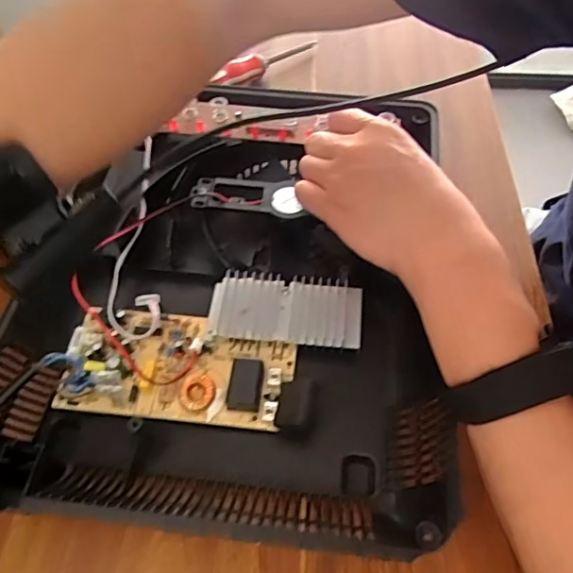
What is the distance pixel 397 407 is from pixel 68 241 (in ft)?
0.707

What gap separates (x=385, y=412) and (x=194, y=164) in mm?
235

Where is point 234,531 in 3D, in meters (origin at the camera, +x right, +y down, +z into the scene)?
(-0.025, 0.118, 0.271)

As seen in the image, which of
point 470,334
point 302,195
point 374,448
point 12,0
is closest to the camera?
point 470,334

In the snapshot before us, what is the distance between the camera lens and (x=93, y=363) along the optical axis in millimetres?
343

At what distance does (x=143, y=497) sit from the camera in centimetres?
30.7

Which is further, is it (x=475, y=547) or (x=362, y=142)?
(x=362, y=142)

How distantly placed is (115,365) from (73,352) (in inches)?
1.56

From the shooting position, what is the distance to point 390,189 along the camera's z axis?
0.328 meters

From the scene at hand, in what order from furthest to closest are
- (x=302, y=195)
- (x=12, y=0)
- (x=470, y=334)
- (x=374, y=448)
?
(x=12, y=0), (x=302, y=195), (x=374, y=448), (x=470, y=334)

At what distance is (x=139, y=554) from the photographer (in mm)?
311

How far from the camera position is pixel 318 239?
406 millimetres

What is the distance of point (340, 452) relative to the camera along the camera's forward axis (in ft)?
1.082

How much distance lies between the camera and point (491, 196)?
0.450m

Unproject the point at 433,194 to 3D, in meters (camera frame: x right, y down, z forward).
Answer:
(0.090, -0.056, 0.323)

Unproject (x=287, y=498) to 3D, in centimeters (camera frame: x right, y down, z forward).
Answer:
(0.1, 12.0, 31.4)

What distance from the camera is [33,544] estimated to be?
0.317 metres

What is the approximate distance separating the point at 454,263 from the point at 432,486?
0.122m

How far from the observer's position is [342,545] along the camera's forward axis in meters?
0.266

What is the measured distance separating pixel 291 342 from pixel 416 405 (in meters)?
0.086

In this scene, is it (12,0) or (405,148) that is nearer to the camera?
(405,148)

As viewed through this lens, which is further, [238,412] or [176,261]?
[176,261]

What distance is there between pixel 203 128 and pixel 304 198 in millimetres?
122
